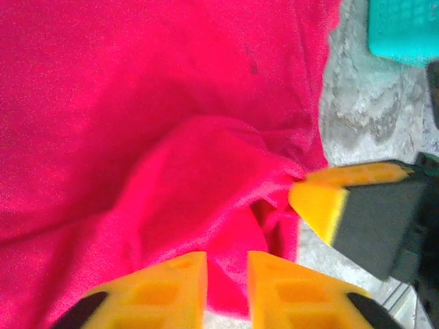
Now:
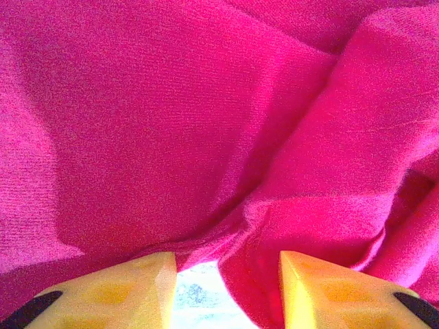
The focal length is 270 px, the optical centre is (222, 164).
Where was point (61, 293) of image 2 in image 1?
on the gripper
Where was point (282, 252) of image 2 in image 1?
on the gripper
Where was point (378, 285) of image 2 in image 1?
on the gripper
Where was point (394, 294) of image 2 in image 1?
on the gripper
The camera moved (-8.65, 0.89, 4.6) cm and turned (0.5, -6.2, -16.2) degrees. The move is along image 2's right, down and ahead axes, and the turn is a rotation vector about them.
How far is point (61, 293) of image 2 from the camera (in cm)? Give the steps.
In image 1: it moves with the camera, so can't triangulate
Estimated depth: about 6.3 cm
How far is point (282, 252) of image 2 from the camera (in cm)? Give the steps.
In image 1: it moves with the camera, so can't triangulate
Estimated depth: about 8.8 cm
